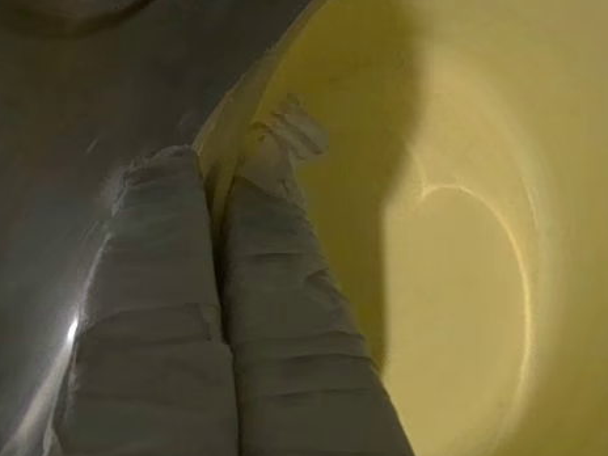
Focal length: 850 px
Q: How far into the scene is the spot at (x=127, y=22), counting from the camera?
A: 337 millimeters
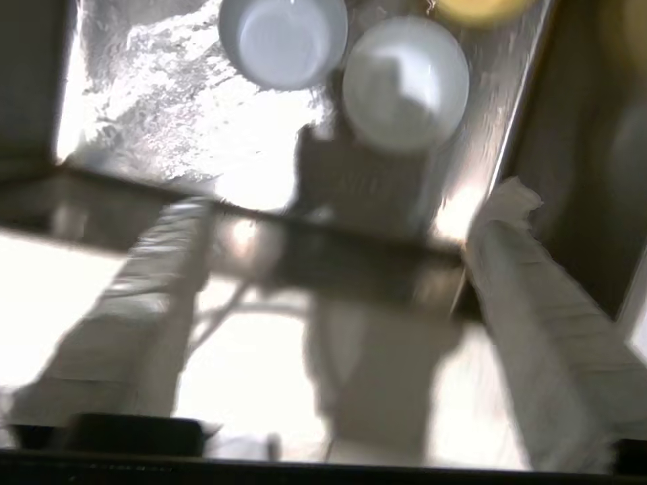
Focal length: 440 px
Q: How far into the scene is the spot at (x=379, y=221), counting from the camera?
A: 467 millimeters
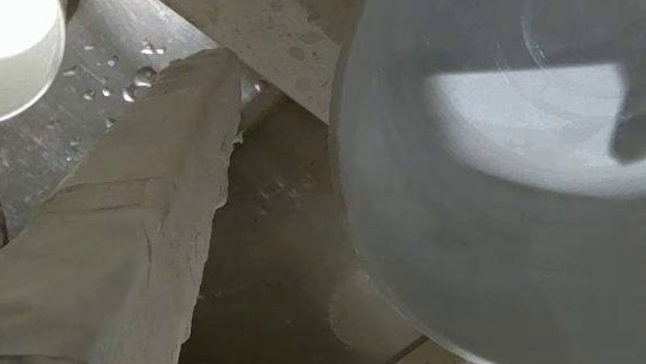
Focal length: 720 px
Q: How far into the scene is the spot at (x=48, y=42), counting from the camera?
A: 376 millimeters
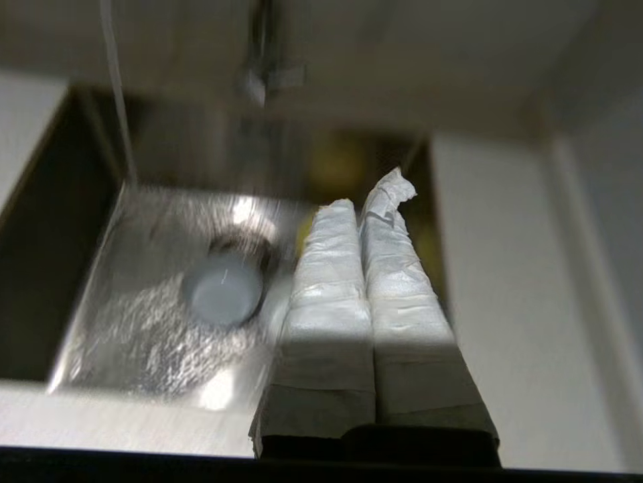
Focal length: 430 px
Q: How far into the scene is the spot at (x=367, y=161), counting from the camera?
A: 701 millimeters
